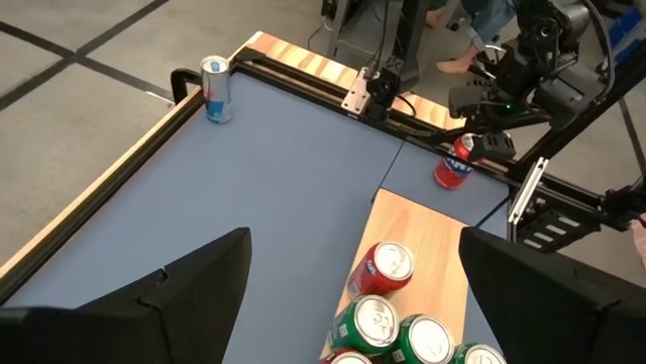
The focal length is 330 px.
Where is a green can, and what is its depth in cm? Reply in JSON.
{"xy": [364, 329], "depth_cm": 35.8}
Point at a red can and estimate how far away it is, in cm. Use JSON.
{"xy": [382, 273], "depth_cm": 40.8}
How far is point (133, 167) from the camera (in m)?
0.598
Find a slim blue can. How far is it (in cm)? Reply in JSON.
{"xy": [214, 64], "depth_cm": 63.0}
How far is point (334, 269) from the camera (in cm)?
57.4
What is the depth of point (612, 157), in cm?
228.4
